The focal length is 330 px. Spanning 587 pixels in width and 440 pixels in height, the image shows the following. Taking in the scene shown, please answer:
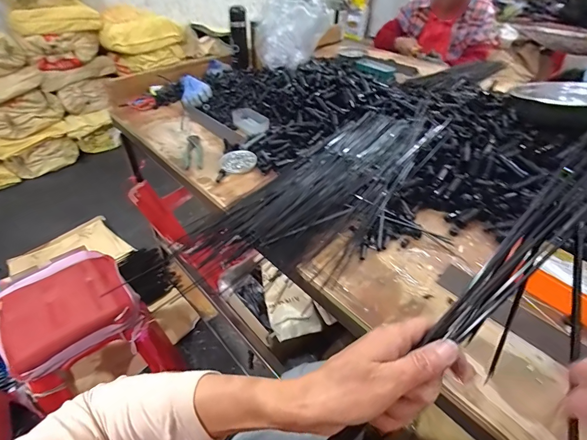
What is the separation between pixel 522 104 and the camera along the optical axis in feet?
2.78

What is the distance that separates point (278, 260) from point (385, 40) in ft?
4.77

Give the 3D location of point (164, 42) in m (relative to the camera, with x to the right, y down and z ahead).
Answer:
(-0.745, -1.025, 1.878)

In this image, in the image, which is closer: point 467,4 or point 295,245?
point 295,245

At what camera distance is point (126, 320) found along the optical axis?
0.83m

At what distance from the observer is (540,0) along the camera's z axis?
1.97 metres

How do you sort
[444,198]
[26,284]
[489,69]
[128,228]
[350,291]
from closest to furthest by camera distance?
[350,291] < [444,198] < [26,284] < [489,69] < [128,228]

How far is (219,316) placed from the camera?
131.0cm

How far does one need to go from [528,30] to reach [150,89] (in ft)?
6.62

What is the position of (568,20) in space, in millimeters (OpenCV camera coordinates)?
(1373, -999, 1790)

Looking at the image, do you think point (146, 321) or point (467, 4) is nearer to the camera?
point (146, 321)

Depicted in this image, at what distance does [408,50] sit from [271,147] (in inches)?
38.12

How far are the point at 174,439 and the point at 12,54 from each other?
6.969 ft

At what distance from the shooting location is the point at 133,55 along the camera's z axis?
6.094 ft

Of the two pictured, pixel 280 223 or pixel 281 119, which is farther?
pixel 281 119

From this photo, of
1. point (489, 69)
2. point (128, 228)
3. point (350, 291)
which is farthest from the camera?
point (128, 228)

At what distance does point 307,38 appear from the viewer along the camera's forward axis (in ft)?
3.55

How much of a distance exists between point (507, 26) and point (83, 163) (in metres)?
2.56

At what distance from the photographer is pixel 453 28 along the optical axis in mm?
1457

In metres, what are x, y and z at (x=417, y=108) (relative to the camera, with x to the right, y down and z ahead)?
(0.299, -0.271, 0.841)

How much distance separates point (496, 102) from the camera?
2.854 ft

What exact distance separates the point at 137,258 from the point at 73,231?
447 millimetres

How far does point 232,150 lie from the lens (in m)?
0.84
